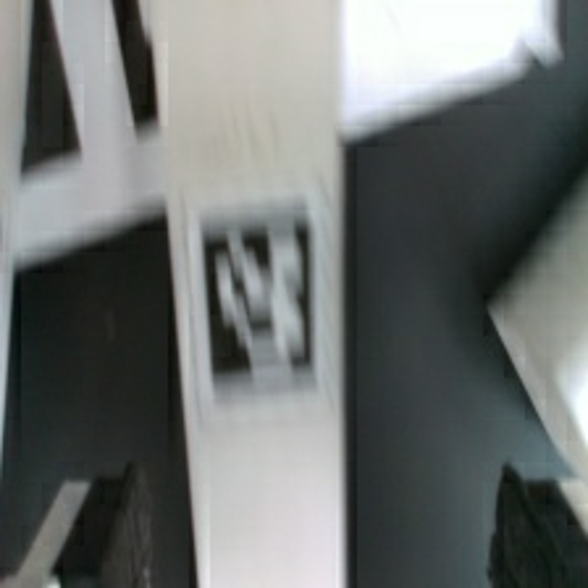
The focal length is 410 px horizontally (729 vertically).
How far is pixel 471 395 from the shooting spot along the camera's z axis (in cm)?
12.6

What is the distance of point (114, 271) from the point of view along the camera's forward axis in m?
0.121

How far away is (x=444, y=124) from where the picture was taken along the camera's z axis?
11.5cm

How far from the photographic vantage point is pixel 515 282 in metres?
0.122

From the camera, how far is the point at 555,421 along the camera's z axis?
12.9 cm

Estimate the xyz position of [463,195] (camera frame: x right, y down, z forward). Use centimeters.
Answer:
(4.7, -1.5, 11.7)

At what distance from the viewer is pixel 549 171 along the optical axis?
11.8cm

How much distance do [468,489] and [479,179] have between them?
0.055m

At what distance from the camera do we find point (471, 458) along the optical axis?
0.129 metres

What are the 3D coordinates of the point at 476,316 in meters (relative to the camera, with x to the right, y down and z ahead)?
(0.053, 0.004, 0.123)

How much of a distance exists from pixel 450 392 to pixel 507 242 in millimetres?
30

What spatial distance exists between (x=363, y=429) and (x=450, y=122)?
5.6cm

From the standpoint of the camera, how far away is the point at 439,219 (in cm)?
11.8

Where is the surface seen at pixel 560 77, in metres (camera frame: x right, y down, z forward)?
(0.072, -0.033, 0.115)

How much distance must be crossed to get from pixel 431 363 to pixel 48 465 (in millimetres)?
118

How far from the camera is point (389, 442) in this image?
0.416 feet

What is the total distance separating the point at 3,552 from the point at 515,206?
0.167 metres

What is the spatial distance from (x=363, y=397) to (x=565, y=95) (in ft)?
0.242
